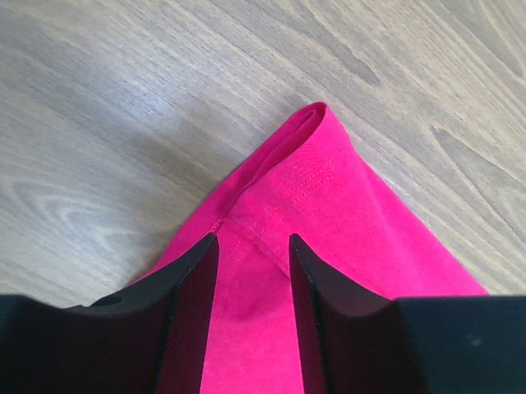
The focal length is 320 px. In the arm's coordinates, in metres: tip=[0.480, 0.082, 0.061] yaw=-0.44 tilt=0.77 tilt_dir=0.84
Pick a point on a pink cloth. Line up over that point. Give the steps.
Pink cloth: pixel (306, 184)
Where the gripper would land: (236, 219)
Gap right in the image ≈ 0.041 m
Gap up in the image ≈ 0.019 m
Image right, in the arm's axes = (cos(yaw), sin(yaw)) = (cos(-0.44), sin(-0.44)) = (0.905, -0.426)
Image up, in the arm's axes = (-sin(yaw), cos(yaw)) = (0.426, 0.905)
Move = gap right · image right + gap up · image up = 0.041 · (0.905, -0.426) + 0.019 · (0.426, 0.905) = (0.045, 0.000) m
New position = tip + move = (0.480, 0.082) + (0.045, 0.000) = (0.525, 0.082) m
Distance to move = √(0.045² + 0.000²) = 0.045 m
Lined up to begin with (within 0.02 m)? 0.045 ≥ 0.02, so no
